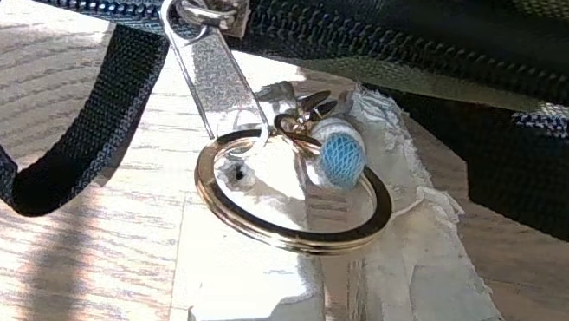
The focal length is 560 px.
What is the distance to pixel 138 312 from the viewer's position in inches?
11.30

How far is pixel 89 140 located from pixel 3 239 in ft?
0.259

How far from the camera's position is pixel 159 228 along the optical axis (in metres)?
0.274

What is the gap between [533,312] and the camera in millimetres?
279

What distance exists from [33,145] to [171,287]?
3.81 inches

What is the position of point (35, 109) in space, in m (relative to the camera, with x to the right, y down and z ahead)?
(-0.118, -0.024, 0.258)

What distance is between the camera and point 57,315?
11.39 inches

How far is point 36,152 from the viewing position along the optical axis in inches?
10.34

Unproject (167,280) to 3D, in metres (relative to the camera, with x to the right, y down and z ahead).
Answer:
(-0.059, 0.060, 0.281)

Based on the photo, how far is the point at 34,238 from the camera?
0.909 ft

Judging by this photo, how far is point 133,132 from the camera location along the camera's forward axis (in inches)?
10.21

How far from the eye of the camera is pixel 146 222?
27.3cm

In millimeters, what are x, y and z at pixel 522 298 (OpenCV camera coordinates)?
(116, 67, 277)

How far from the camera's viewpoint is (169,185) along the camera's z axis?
0.876 ft
